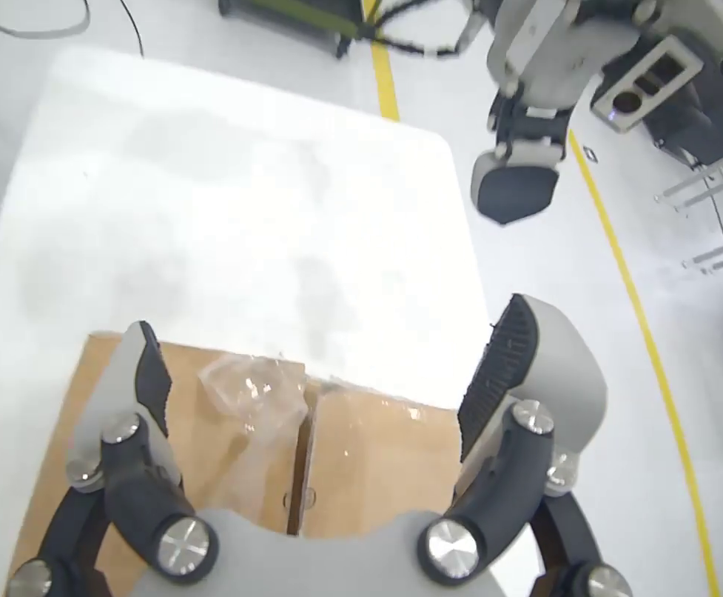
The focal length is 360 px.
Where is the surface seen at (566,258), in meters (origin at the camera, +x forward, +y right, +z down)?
(1.799, 0.992, -0.185)

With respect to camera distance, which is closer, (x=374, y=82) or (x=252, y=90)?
(x=252, y=90)

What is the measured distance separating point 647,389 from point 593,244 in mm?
777

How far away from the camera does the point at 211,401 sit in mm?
176

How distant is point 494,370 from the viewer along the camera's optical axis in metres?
0.096

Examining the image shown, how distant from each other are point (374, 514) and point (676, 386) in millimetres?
2363

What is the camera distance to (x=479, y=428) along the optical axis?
0.090 meters

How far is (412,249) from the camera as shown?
0.505 m

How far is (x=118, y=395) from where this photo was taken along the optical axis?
83 mm

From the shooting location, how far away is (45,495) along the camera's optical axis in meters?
0.144

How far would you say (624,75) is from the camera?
0.238 meters

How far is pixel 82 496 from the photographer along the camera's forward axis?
69mm

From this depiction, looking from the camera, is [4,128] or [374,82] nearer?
[4,128]

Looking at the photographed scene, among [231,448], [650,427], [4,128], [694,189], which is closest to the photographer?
[231,448]

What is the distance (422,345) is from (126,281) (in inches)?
13.50

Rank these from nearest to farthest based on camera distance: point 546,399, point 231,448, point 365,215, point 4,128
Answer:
point 546,399 → point 231,448 → point 365,215 → point 4,128

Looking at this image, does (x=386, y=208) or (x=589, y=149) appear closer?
(x=386, y=208)

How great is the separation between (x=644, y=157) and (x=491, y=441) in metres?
3.698

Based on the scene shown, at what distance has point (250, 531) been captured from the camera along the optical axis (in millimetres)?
58

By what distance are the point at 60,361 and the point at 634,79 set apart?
501 mm

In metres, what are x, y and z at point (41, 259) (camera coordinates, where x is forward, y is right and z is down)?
(0.313, -0.315, -0.038)

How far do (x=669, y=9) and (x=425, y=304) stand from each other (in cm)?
35.9

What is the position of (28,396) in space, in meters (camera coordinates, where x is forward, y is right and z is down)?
(0.271, -0.291, 0.086)
